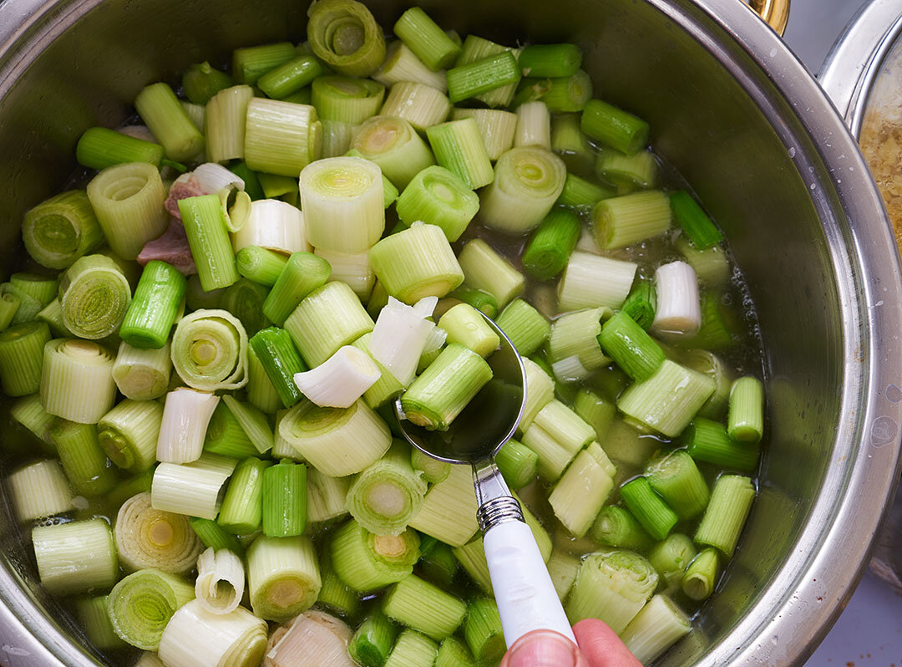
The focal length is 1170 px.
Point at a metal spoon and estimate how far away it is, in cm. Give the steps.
Pixel: (495, 495)
Edge pixels: (482, 313), (530, 630)
Size in pixels = √((530 − 482)² + (630 − 313)²) = 321 px
True size ≈ 9.6 cm
Depth = focal length × true size ÷ size in pixels = 1170 × 9.6 ÷ 321 = 35.0 cm
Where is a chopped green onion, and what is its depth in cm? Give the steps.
Pixel: (336, 437)
Edge pixels: (279, 427), (389, 445)
Size in pixels = √((389 − 279)² + (445 − 427)²) = 111 px
True size ≈ 3.6 cm
Depth = focal length × true size ÷ size in pixels = 1170 × 3.6 ÷ 111 = 37.9 cm
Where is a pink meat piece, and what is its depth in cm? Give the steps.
Pixel: (170, 249)
Edge pixels: (144, 244), (193, 257)
Size in pixels = √((193 − 144)² + (257 − 244)²) = 51 px
True size ≈ 1.7 cm
Depth = focal length × true size ÷ size in pixels = 1170 × 1.7 ÷ 51 = 39.0 cm
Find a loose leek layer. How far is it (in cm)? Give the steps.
Pixel: (210, 350)
Edge pixels: (194, 312), (227, 388)
Size in pixels = √((227 − 194)² + (388 − 312)²) = 83 px
True size ≈ 2.7 cm
Depth = focal length × true size ÷ size in pixels = 1170 × 2.7 ÷ 83 = 38.1 cm
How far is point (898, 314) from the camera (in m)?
0.358
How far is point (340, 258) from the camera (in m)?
0.403
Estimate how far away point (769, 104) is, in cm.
38.6
